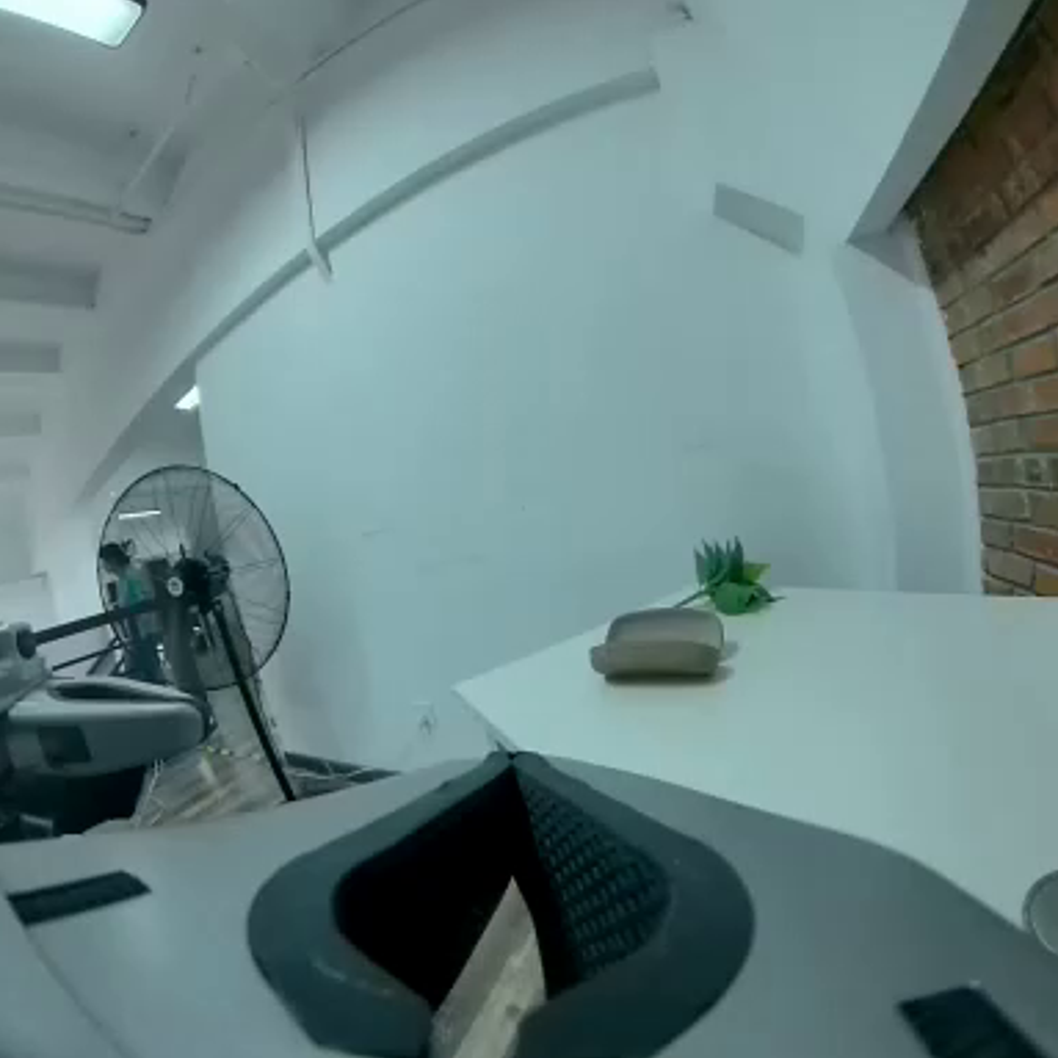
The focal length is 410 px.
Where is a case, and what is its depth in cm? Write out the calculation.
Position in the image: (664, 642)
Edge pixels: (603, 643), (725, 643)
Apparent size = 725 − 603 = 122 px
Physical size ≈ 15.3 cm
Distance from the camera = focal length × physical size / apparent size = 410 × 15.3 / 122 = 51.4 cm
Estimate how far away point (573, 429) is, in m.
1.06
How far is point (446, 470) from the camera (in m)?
1.24
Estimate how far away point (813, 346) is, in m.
0.79
